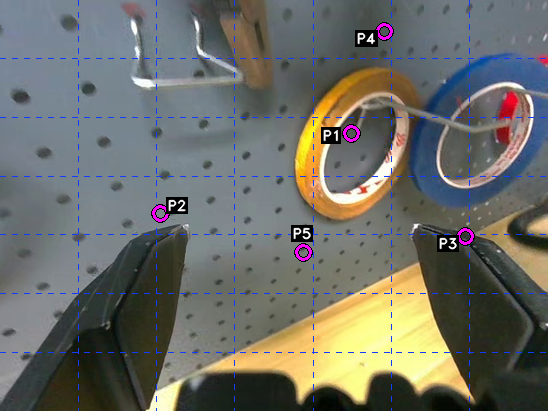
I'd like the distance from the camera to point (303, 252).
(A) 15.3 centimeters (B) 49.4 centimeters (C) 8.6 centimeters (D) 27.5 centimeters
(D)
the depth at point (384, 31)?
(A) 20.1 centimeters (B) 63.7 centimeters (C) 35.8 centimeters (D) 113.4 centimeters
(A)
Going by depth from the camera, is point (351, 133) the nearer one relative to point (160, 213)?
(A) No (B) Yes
(A)
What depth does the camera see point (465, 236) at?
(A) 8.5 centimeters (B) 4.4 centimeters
(A)
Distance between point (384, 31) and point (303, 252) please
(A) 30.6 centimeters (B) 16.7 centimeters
(B)
